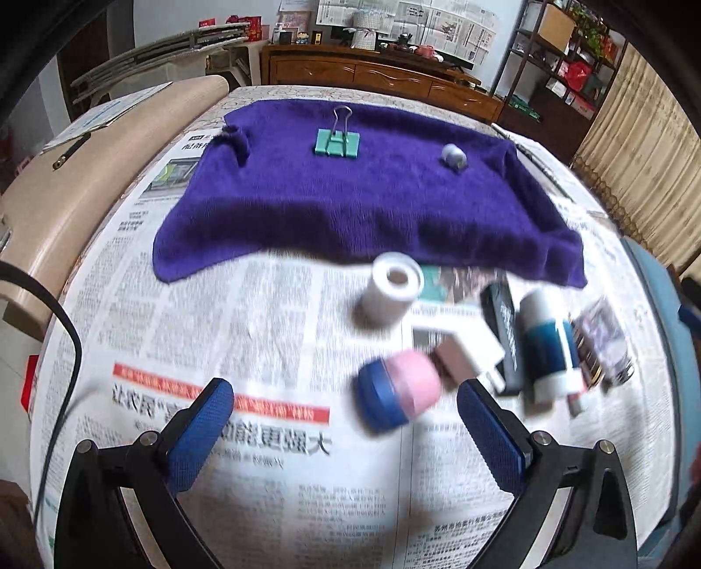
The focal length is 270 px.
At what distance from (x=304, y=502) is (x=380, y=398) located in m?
0.064

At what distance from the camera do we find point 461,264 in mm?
184

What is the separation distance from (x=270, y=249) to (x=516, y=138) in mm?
582

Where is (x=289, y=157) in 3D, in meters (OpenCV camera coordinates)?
(-0.053, -0.139, 0.224)

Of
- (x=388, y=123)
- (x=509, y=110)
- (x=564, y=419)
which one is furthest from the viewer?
(x=509, y=110)

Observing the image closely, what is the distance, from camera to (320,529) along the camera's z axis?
0.095 m

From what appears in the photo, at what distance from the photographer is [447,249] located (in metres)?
0.172

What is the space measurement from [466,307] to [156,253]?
213 millimetres

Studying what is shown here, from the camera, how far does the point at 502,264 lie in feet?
0.608

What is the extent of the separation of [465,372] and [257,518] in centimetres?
13.0

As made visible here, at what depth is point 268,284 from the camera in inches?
6.23

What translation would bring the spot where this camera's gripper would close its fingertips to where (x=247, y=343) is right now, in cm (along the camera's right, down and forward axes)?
(-5.3, -1.4, 0.8)

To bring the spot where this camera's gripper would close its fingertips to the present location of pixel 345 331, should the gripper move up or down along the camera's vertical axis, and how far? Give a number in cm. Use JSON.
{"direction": "up", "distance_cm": 2.0}

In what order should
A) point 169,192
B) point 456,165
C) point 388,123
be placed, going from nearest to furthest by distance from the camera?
point 169,192 → point 456,165 → point 388,123

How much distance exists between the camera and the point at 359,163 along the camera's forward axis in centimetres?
23.1

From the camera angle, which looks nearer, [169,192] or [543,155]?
[169,192]

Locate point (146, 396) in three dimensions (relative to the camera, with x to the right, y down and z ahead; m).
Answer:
(-0.111, 0.051, 0.113)

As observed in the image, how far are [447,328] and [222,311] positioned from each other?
0.446 ft

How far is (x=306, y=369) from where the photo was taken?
0.136 metres

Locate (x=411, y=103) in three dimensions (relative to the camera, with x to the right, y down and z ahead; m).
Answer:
(0.125, -0.383, 0.396)

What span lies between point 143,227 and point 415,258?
0.711 ft

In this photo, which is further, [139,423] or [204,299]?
[204,299]

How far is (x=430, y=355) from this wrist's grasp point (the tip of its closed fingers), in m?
0.053

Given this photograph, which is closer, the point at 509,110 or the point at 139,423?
the point at 139,423

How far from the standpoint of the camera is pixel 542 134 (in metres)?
1.564

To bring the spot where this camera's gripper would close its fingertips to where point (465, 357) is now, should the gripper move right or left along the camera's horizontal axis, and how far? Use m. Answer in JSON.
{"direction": "right", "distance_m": 0.061}

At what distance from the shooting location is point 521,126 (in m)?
1.560
